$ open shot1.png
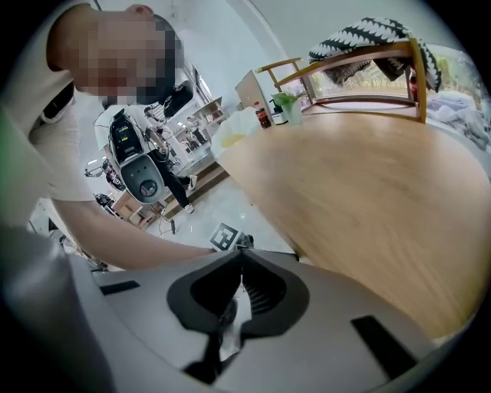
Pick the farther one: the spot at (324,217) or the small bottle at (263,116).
The small bottle at (263,116).
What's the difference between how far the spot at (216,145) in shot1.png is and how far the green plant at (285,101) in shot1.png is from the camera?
1198 mm.
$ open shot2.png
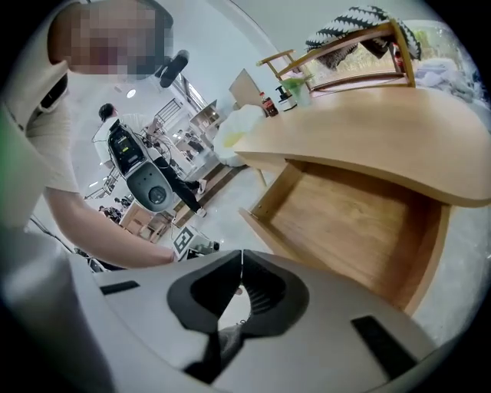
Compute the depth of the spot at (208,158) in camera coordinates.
2127 mm.
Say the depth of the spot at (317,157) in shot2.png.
181 mm.
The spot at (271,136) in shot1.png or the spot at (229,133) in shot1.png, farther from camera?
The spot at (229,133) in shot1.png.
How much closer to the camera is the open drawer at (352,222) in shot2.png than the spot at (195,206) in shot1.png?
1232 mm.
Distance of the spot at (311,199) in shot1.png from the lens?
154 mm.
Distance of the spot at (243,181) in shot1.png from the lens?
287 mm.
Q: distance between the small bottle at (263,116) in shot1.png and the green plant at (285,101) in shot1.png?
229 mm.
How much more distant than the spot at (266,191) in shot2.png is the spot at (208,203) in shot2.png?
1174 mm.
